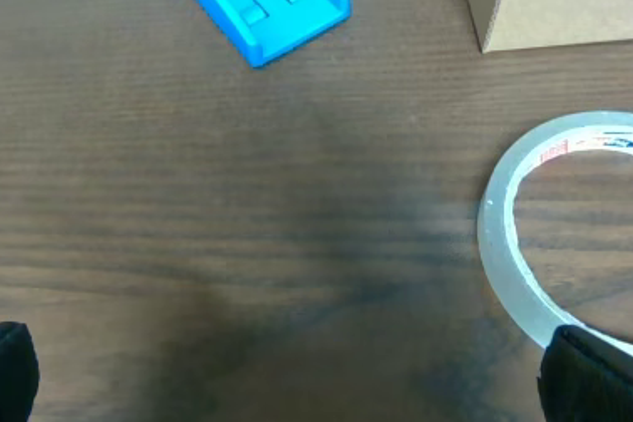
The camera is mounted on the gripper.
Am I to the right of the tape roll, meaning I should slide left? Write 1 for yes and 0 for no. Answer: 0
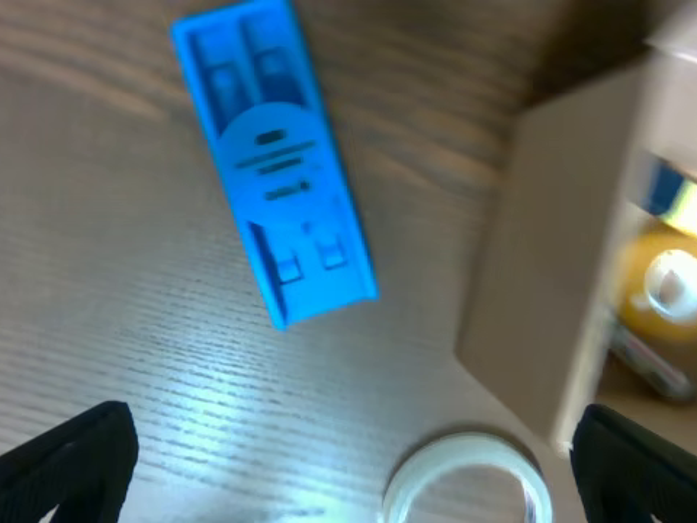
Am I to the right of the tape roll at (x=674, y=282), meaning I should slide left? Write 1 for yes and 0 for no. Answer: 0
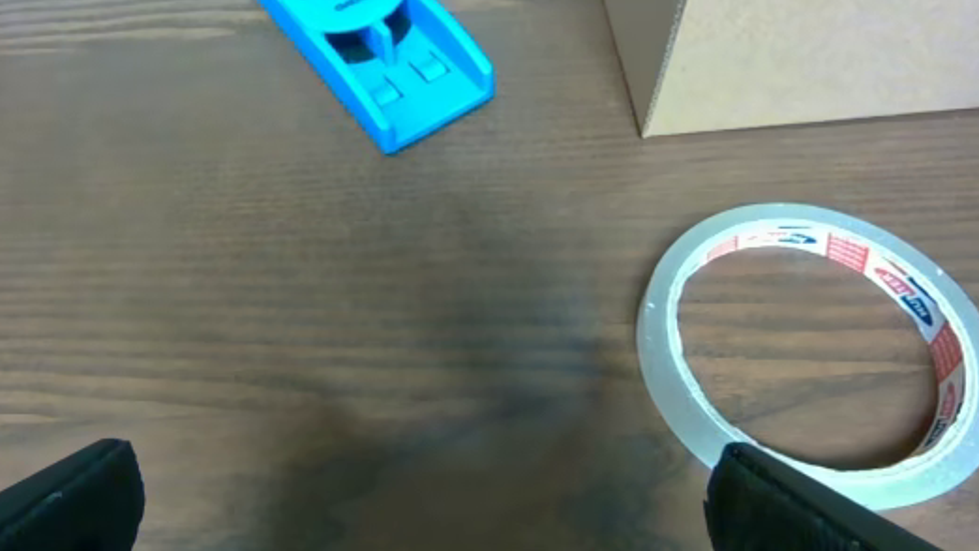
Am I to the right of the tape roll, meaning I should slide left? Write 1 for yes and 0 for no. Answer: 0
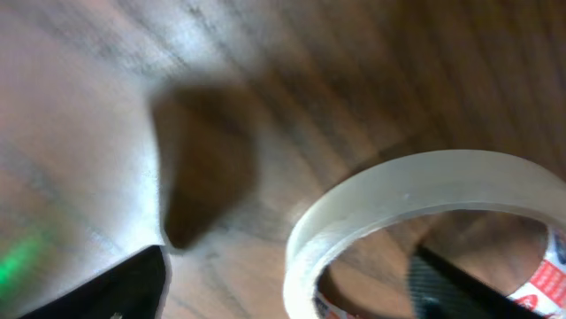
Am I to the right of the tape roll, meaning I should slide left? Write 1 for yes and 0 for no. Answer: 0
